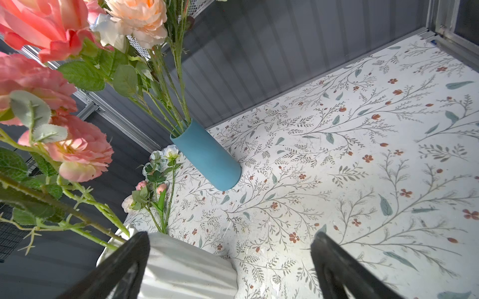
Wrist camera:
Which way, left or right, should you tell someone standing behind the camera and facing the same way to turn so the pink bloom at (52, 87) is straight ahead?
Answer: left
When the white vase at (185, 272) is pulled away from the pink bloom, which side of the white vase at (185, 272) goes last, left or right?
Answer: left
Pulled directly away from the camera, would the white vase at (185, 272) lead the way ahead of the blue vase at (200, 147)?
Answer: no
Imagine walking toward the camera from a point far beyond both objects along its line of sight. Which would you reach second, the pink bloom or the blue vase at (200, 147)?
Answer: the pink bloom
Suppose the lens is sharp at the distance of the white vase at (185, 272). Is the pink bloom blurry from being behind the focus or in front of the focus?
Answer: in front of the focus
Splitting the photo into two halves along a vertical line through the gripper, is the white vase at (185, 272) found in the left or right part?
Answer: left
